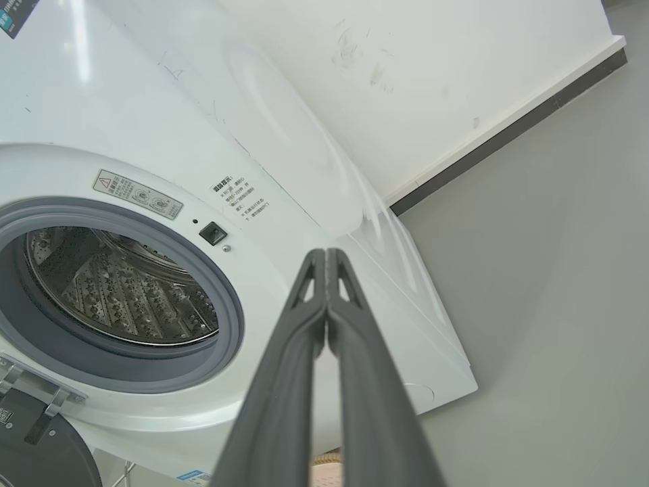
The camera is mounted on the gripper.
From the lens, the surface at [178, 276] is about 885 mm away.
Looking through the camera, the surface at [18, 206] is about 340 mm away.
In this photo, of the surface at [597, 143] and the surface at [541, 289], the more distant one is the surface at [597, 143].
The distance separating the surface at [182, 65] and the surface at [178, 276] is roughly 696 mm.
